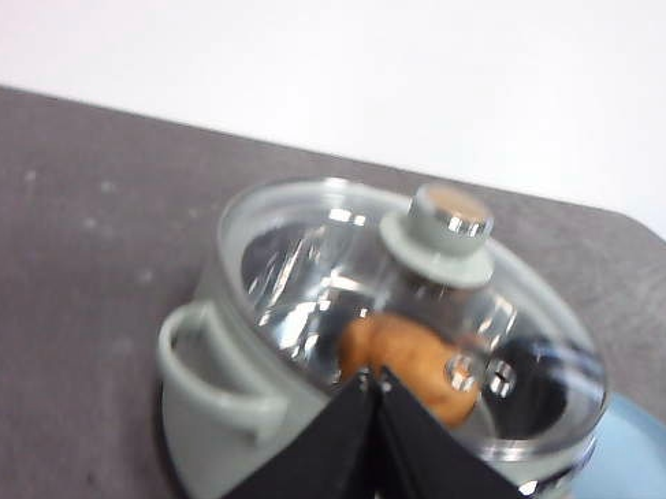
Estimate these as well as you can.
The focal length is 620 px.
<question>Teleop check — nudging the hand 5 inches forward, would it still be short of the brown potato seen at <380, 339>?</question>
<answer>Yes.</answer>
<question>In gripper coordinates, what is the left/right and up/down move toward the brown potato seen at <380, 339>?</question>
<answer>Right by 0.2 inches, then down by 4.2 inches.</answer>
